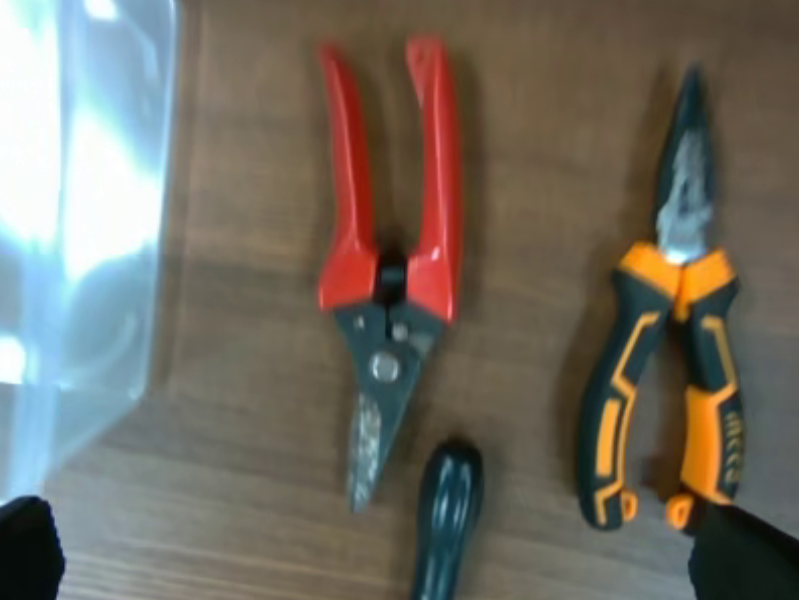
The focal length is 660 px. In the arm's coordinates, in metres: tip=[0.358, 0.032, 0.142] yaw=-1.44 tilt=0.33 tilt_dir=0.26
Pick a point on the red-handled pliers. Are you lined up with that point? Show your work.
Red-handled pliers: at (390, 291)
Where the gripper would land: (397, 349)
Offset right in the image ≈ -0.002 m
Offset up in the image ≈ 0.020 m
Image right, in the arm's axes = (cos(yaw), sin(yaw)) = (cos(-1.44), sin(-1.44)) = (0.130, -0.991)
Image up, in the arm's axes = (-sin(yaw), cos(yaw)) = (0.991, 0.130)
Move = offset right × image right + offset up × image up = -0.002 × (0.130, -0.991) + 0.020 × (0.991, 0.130) = (0.020, 0.005) m
New position = tip + move = (0.358, 0.032) + (0.020, 0.005) = (0.378, 0.037) m
Distance to move = √(0.020² + 0.005²) = 0.021 m
Lined up (within 0.02 m)? 0.021 ≥ 0.02, so no
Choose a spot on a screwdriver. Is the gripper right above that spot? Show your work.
Screwdriver: at (452, 473)
Where the gripper would land: (397, 349)
Offset right in the image ≈ 0.021 m
Offset up in the image ≈ -0.043 m
Image right, in the arm's axes = (cos(yaw), sin(yaw)) = (cos(-1.44), sin(-1.44)) = (0.130, -0.991)
Image up, in the arm's axes = (-sin(yaw), cos(yaw)) = (0.991, 0.130)
Move = offset right × image right + offset up × image up = 0.021 × (0.130, -0.991) + (-0.043) × (0.991, 0.130) = (-0.040, -0.026) m
New position = tip + move = (0.358, 0.032) + (-0.040, -0.026) = (0.318, 0.006) m
Distance to move = √((-0.040)² + (-0.026)²) = 0.048 m
Lined up (within 0.02 m)? 0.048 ≥ 0.02, so no
